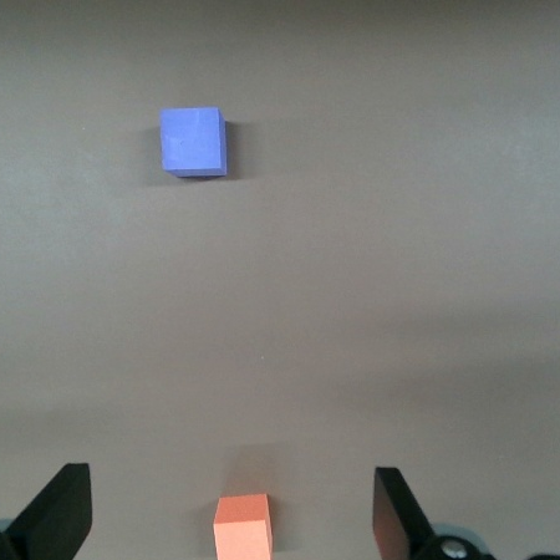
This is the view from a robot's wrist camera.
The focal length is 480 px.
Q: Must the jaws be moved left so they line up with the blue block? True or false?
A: true
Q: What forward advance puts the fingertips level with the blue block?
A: 34.4 cm
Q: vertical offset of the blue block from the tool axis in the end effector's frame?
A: up: 19.2 cm
